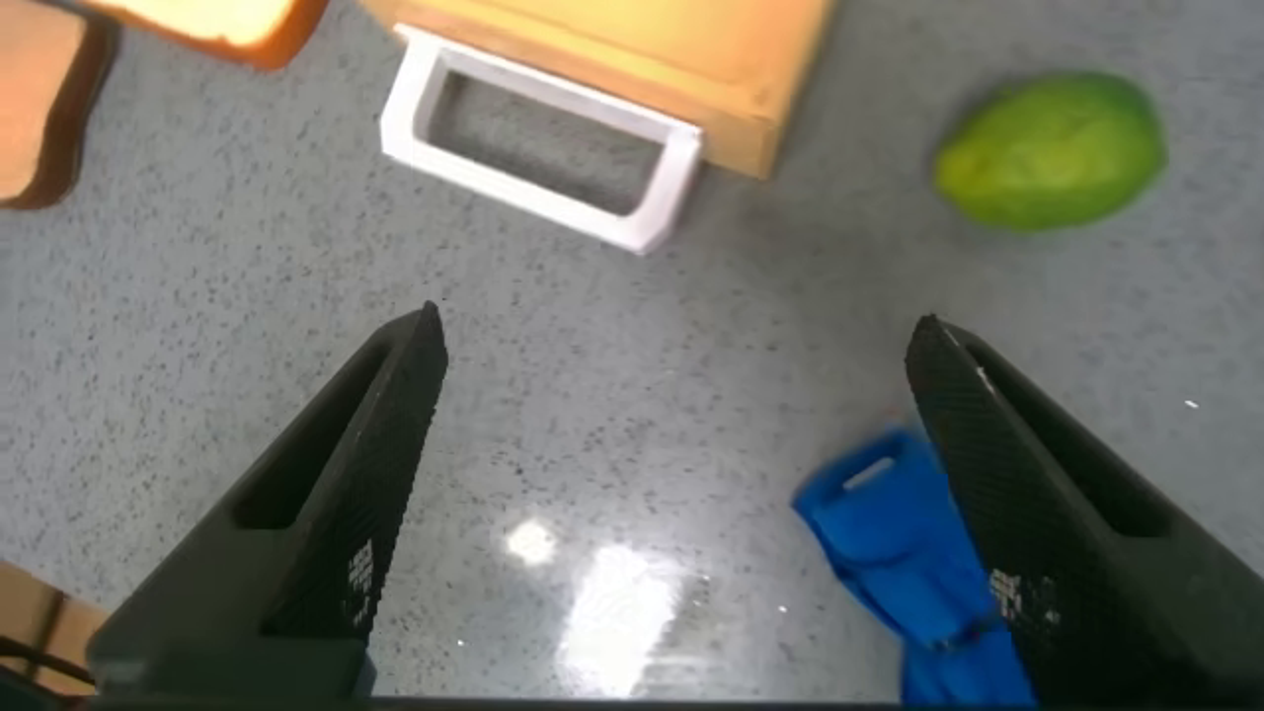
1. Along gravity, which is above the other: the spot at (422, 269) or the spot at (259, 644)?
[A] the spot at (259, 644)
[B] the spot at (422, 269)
A
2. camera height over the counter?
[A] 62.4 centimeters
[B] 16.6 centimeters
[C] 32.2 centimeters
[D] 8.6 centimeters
C
